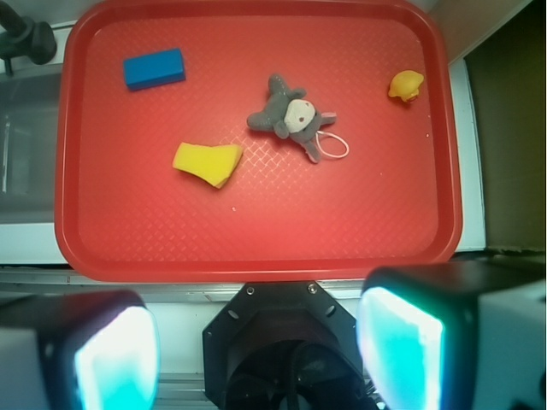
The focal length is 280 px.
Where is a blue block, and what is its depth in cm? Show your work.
Position in the image: (153, 67)
Endpoints: (124, 75), (182, 63)
Span in pixels = sqrt((182 - 124)**2 + (75 - 63)**2) = 59 px
True span ~ 6.4 cm
Distance from the camera = focal length * true span / span in pixels = 280 * 6.4 / 59 = 30.4 cm
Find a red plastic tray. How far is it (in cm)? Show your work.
Position in the image: (256, 247)
Endpoints: (58, 141), (455, 141)
Span in pixels = 455 - 58 = 397 px
True span ~ 41.5 cm
Distance from the camera = focal length * true span / span in pixels = 280 * 41.5 / 397 = 29.3 cm
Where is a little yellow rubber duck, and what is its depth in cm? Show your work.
Position in the image: (407, 84)
Endpoints: (400, 100), (410, 70)
Span in pixels = sqrt((410 - 400)**2 + (100 - 70)**2) = 32 px
True span ~ 3.2 cm
Distance from the camera = focal length * true span / span in pixels = 280 * 3.2 / 32 = 28.0 cm
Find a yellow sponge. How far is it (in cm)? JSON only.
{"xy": [207, 162], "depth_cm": 28.1}
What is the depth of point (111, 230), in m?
0.289
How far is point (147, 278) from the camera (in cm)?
27.7
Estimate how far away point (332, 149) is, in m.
0.292
